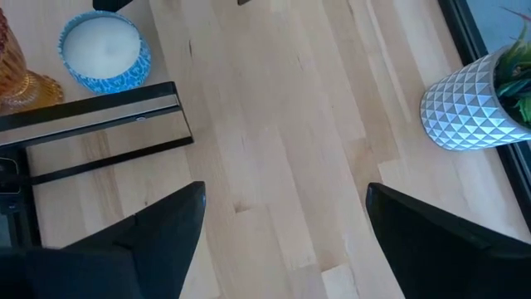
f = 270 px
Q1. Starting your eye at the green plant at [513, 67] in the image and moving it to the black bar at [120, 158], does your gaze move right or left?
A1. Left

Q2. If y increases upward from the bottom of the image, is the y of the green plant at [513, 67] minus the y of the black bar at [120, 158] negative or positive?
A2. Positive

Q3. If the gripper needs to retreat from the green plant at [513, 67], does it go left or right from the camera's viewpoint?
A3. Left

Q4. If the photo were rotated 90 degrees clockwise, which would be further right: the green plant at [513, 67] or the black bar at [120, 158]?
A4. The green plant

